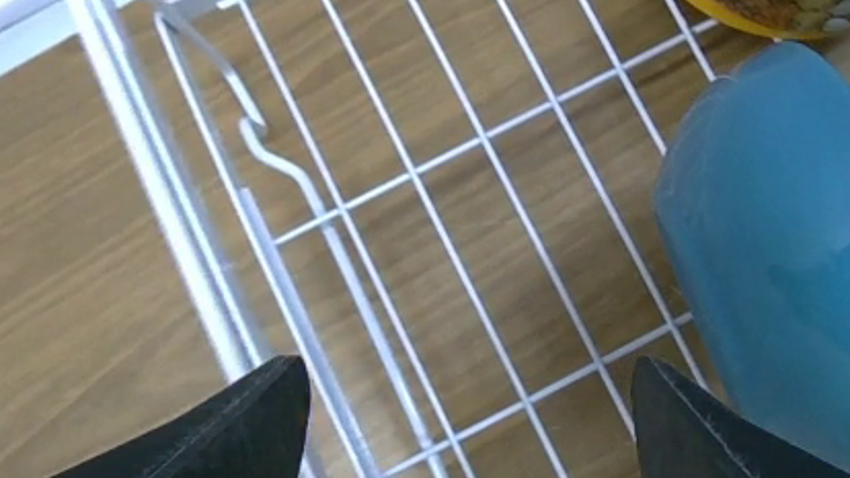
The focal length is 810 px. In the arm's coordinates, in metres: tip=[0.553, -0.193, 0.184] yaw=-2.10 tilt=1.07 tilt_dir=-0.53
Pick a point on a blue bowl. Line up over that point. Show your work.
Blue bowl: pixel (812, 259)
Spot straight below the gripper: (490, 403)
Error right in the picture ≈ 0.068 m
Error up in the picture ≈ 0.022 m
Picture right, in the arm's axes = (cos(yaw), sin(yaw)) = (cos(-2.10), sin(-2.10)) = (-0.505, -0.863)
Picture up, in the arm's axes = (-sin(yaw), cos(yaw)) = (0.863, -0.505)
Move = error right × picture right + error up × picture up = 0.068 × (-0.505, -0.863) + 0.022 × (0.863, -0.505) = (-0.015, -0.070) m
New position = tip + move = (0.553, -0.193) + (-0.015, -0.070) = (0.538, -0.263) m
Distance to move = √((-0.015)² + (-0.070)²) = 0.072 m
Lined up before the move (within 0.02 m)? 0.072 ≥ 0.02, so no
